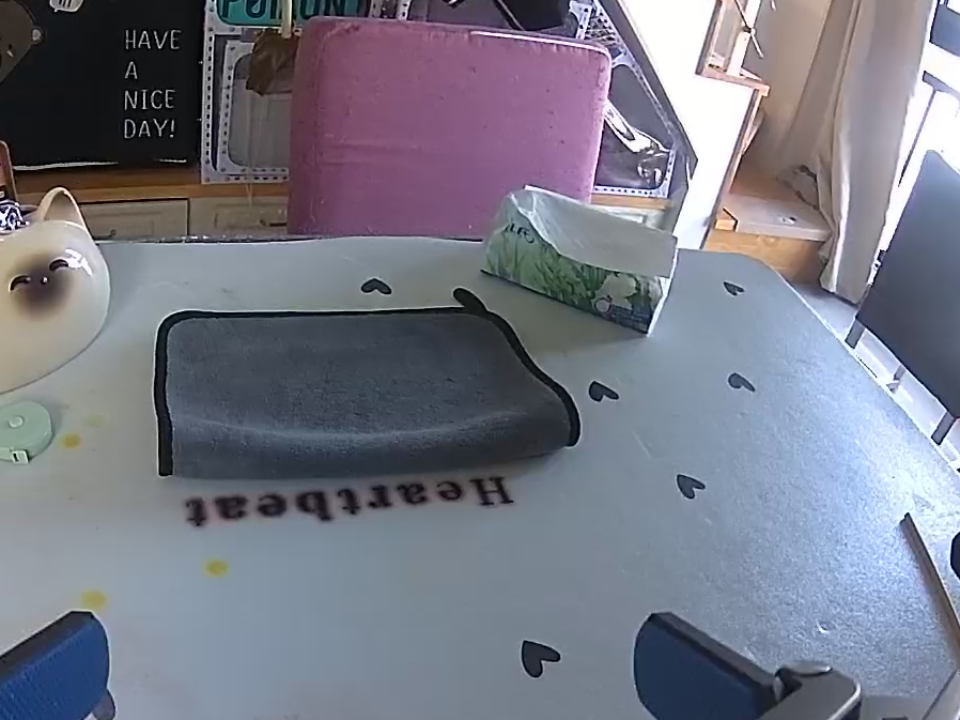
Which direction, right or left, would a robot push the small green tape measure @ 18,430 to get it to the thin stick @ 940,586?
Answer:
Right
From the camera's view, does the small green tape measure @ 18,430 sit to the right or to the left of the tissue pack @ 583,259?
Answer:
Left
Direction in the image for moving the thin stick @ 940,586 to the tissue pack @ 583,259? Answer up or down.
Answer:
Up
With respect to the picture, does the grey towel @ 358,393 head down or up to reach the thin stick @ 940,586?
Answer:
Down
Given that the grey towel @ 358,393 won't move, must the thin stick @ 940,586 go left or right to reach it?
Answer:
Left
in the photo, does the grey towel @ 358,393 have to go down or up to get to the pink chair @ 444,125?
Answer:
Up
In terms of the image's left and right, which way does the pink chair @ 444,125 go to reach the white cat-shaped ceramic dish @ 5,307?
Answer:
Left
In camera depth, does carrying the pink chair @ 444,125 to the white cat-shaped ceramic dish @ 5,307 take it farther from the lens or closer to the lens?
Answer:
Closer
